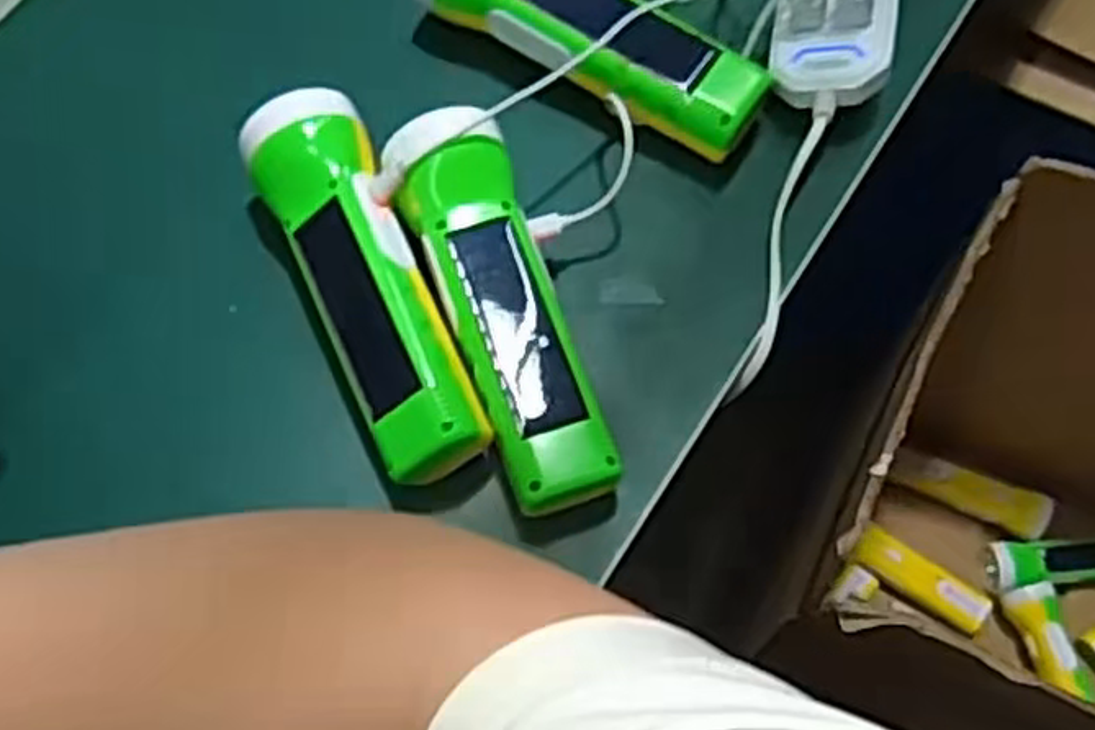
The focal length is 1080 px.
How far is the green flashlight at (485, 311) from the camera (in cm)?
44.2
